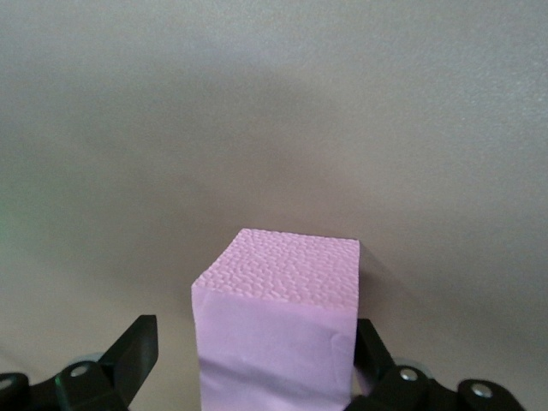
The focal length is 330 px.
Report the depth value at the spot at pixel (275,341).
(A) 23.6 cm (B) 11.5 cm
(B)
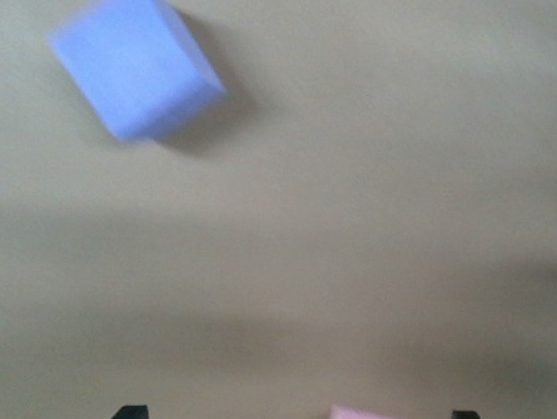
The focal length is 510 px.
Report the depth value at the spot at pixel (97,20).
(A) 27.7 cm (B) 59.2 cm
(A)
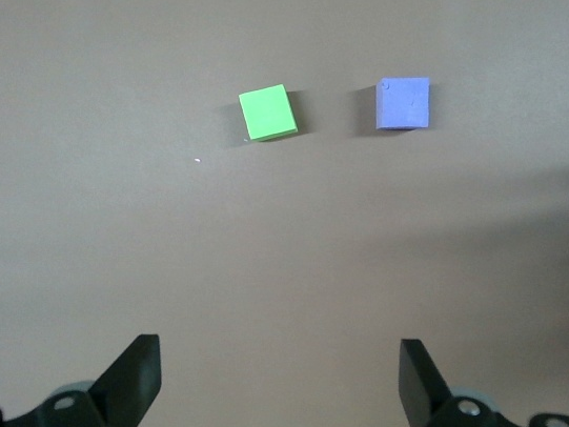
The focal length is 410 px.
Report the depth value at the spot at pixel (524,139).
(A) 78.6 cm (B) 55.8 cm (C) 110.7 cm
(B)
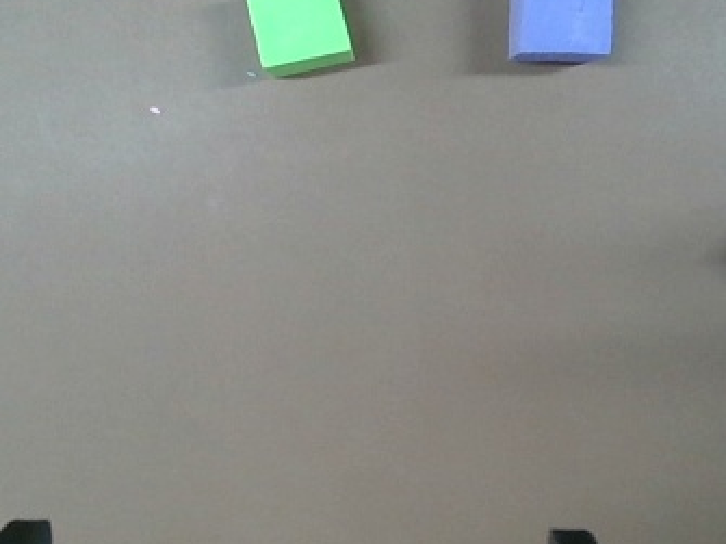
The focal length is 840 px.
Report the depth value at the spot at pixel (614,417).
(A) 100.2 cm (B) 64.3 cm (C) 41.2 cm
(B)
